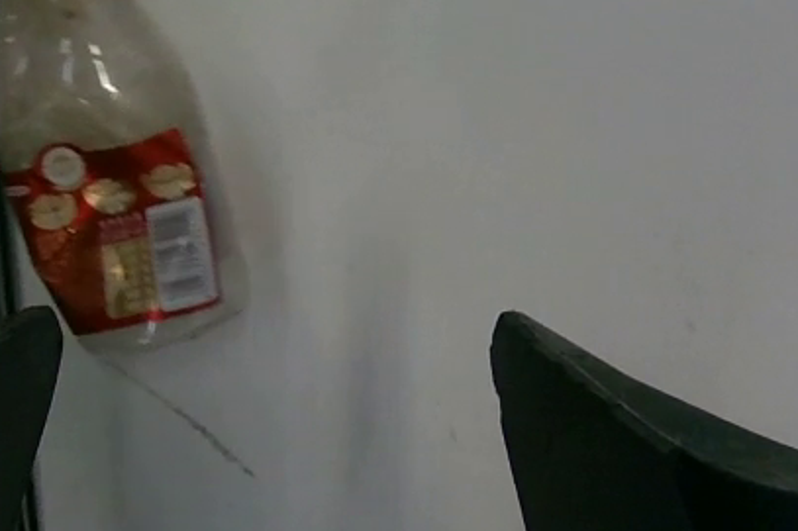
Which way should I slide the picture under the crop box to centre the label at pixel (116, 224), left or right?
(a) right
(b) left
a
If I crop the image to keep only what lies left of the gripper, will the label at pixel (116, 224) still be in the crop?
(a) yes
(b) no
a
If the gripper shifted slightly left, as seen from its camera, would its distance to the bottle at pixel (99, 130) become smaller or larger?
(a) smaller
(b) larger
a
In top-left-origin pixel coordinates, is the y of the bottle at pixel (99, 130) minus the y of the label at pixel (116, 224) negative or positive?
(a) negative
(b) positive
a
